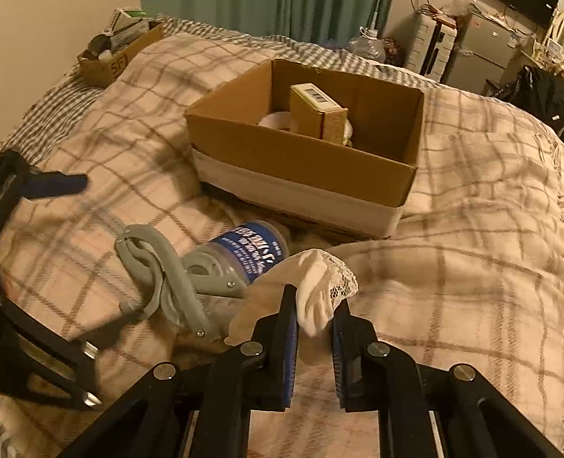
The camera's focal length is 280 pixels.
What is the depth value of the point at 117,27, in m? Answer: 0.486 m
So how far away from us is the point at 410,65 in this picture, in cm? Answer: 158.8 cm
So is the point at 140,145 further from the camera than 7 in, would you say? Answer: yes
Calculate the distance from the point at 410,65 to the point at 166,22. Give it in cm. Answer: 164.8 cm
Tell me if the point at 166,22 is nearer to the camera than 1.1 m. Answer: yes
